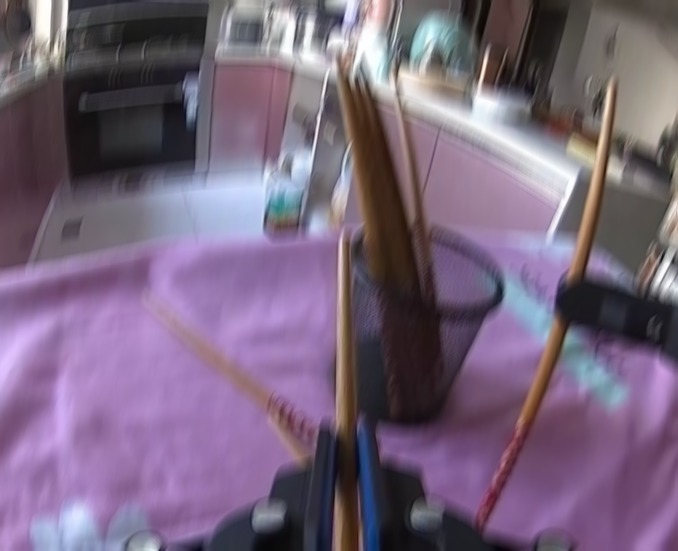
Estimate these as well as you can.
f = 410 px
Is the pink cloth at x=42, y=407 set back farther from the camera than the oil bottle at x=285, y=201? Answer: no
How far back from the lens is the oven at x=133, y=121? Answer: 189.0 cm
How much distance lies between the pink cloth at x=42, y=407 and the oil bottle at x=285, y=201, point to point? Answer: 163.2 cm
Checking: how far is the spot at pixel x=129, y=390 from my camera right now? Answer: 21.8 cm
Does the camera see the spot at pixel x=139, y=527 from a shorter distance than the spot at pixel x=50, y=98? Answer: yes
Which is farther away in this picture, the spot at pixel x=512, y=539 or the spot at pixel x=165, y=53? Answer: the spot at pixel x=165, y=53
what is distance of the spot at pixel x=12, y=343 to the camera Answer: 22.2 cm
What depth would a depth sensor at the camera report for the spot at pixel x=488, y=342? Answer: 31.3 cm
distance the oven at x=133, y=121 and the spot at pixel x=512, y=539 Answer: 231.7 cm
